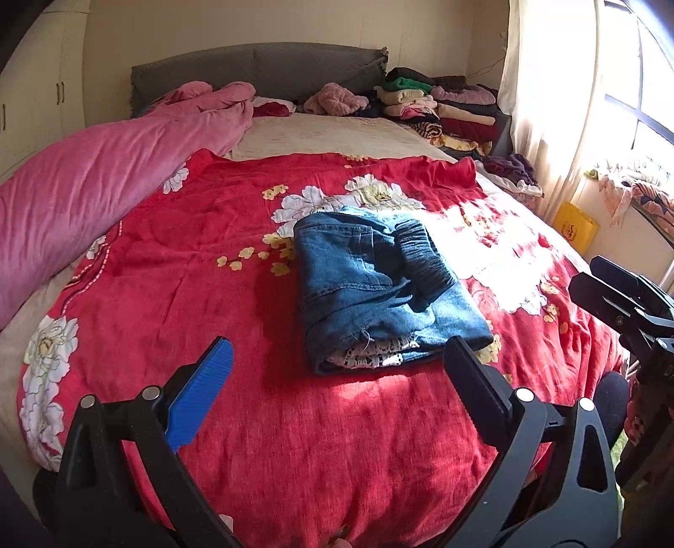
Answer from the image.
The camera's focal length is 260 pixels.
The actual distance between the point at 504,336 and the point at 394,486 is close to 0.201 metres.
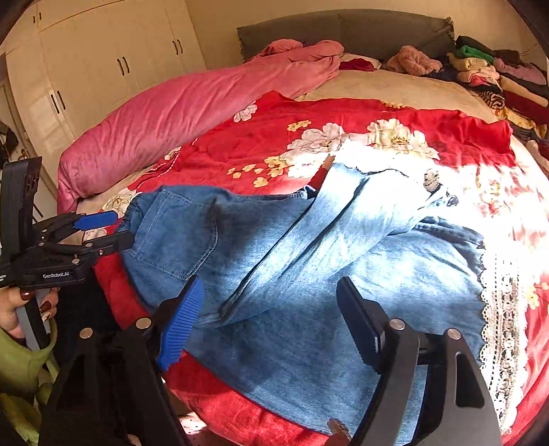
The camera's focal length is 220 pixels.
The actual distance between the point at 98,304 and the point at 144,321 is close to 0.313 metres.
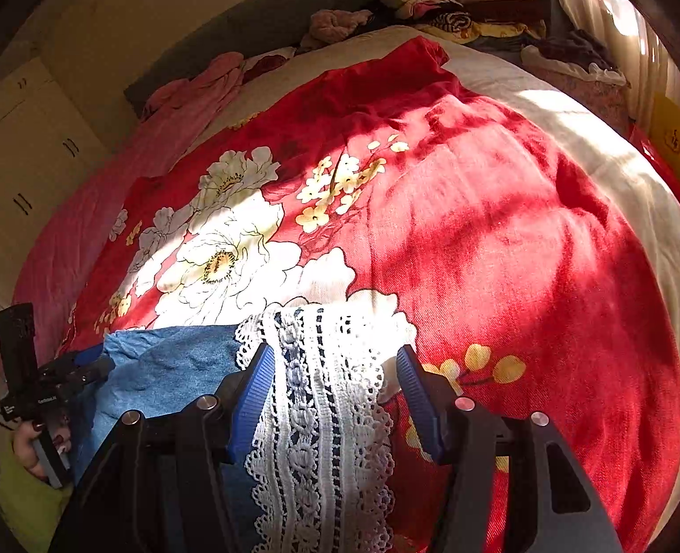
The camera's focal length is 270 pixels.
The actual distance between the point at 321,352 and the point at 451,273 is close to 0.077 metres.
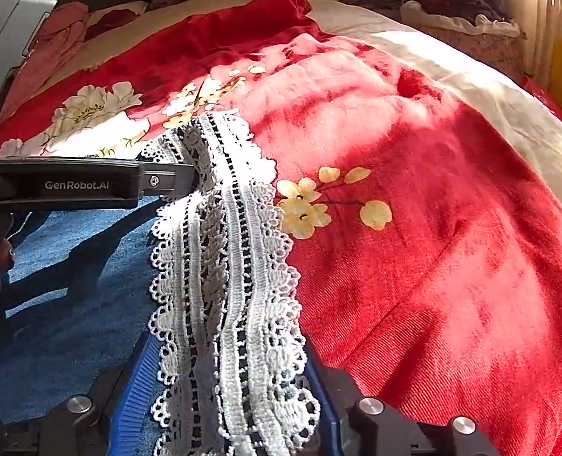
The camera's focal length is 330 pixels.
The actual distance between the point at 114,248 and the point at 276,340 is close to 0.113 metres.
